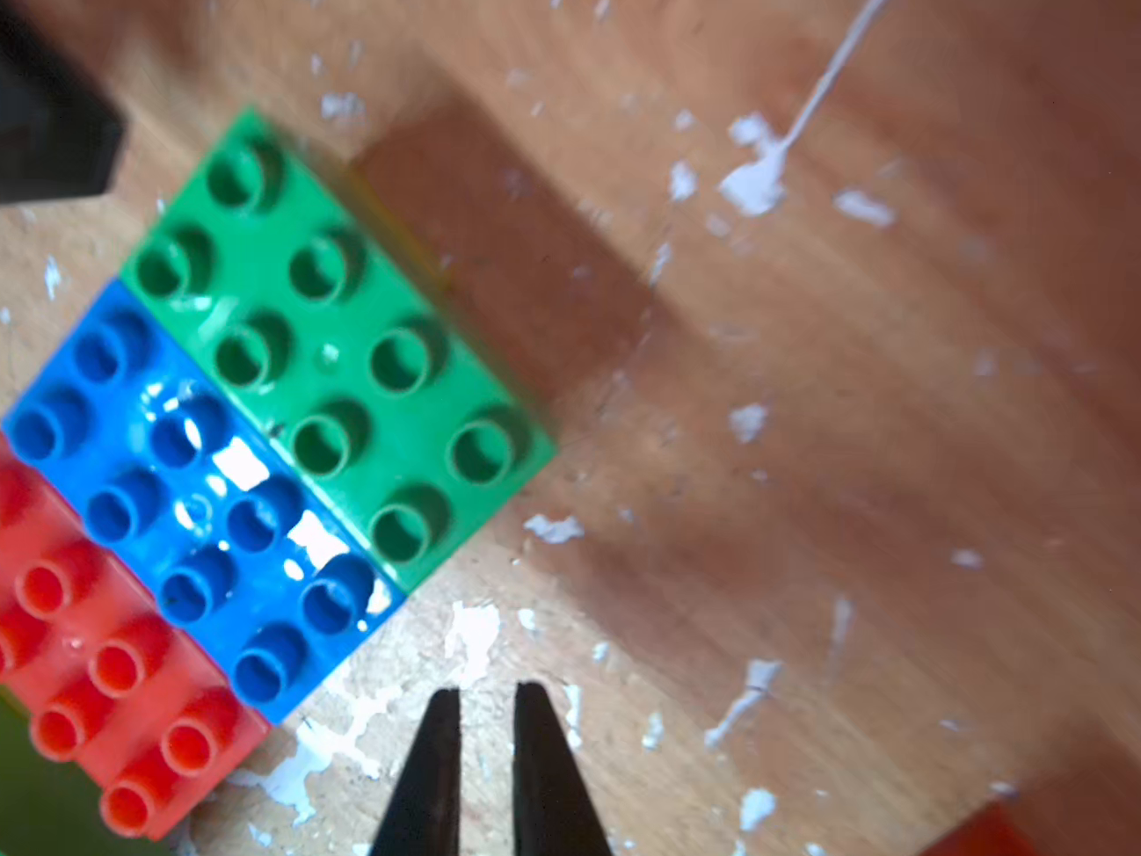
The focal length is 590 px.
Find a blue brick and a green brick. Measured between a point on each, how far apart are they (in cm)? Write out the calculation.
Blue brick: at (182, 489), depth ≈ 9.7 cm
Green brick: at (264, 273), depth ≈ 8.7 cm
Gap in the image plane ≈ 3.6 cm
Depth gap = 9.7 - 8.7 = 1.0 cm
Distance = √(gap in the image plane² + depth gap²) = √(3.6² + 1.0²) = 3.7 cm
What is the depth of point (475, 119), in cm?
12.0
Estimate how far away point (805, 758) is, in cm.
12.7
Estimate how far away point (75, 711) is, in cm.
9.9
